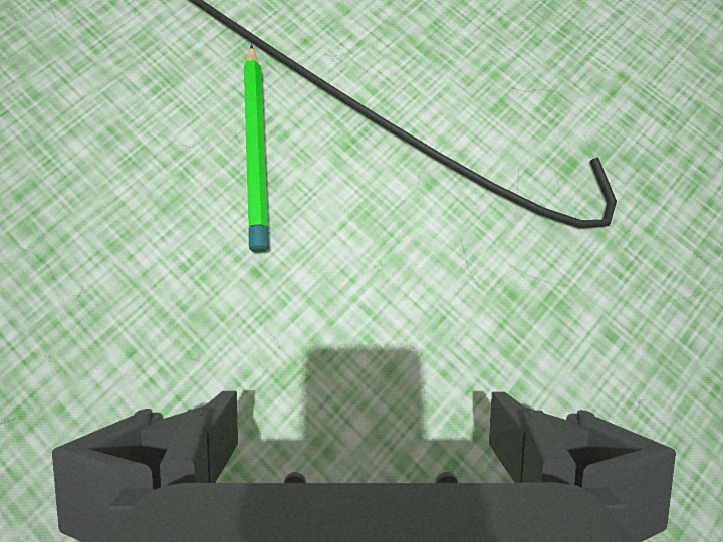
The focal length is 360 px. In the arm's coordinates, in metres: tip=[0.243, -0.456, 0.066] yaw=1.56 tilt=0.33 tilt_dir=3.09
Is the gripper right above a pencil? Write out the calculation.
Pencil: at (255, 156)
Going straight down, the gripper lands at: (362, 407)
Error right in the picture ≈ -0.051 m
Error up in the picture ≈ 0.111 m
Picture right, in the arm's axes = (cos(yaw), sin(yaw)) = (cos(1.56), sin(1.56)) = (0.011, 1.000)
Picture up, in the arm's axes = (-sin(yaw), cos(yaw)) = (-1.000, 0.011)
Move = error right × picture right + error up × picture up = -0.051 × (0.011, 1.000) + 0.111 × (-1.000, 0.011) = (-0.112, -0.050) m
Goal = tip + move = (0.243, -0.456) + (-0.112, -0.050) = (0.131, -0.506) m
Distance to move = √((-0.112)² + (-0.050)²) = 0.123 m
Lined up (within 0.02 m)? 0.123 ≥ 0.02, so no
